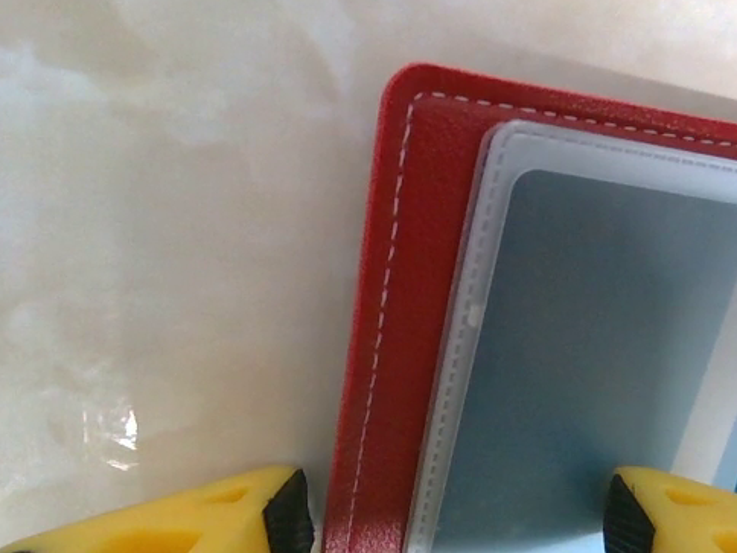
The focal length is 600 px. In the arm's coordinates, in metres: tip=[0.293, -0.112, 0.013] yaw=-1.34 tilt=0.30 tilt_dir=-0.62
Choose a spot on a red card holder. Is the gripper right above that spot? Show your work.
Red card holder: at (437, 116)
Going straight down, the gripper lands at: (458, 493)
Offset right in the image ≈ -0.005 m
Offset up in the image ≈ 0.058 m
Image right, in the arm's axes = (cos(yaw), sin(yaw)) = (cos(-1.34), sin(-1.34)) = (0.229, -0.973)
Image up, in the arm's axes = (-sin(yaw), cos(yaw)) = (0.973, 0.229)
Move = offset right × image right + offset up × image up = -0.005 × (0.229, -0.973) + 0.058 × (0.973, 0.229) = (0.055, 0.018) m
Target = tip + move = (0.293, -0.112) + (0.055, 0.018) = (0.348, -0.094) m
Distance to move = √(0.055² + 0.018²) = 0.058 m
Lined up (within 0.02 m)? 0.058 ≥ 0.02, so no
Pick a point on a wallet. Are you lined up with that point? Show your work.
Wallet: at (606, 284)
Going straight down, the gripper lands at: (458, 493)
Offset right in the image ≈ 0.019 m
Offset up in the image ≈ 0.036 m
Image right, in the arm's axes = (cos(yaw), sin(yaw)) = (cos(-1.34), sin(-1.34)) = (0.229, -0.973)
Image up, in the arm's axes = (-sin(yaw), cos(yaw)) = (0.973, 0.229)
Move = offset right × image right + offset up × image up = 0.019 × (0.229, -0.973) + 0.036 × (0.973, 0.229) = (0.039, -0.010) m
Target = tip + move = (0.293, -0.112) + (0.039, -0.010) = (0.332, -0.122) m
Distance to move = √(0.039² + (-0.010)²) = 0.040 m
Lined up (within 0.02 m)? 0.040 ≥ 0.02, so no
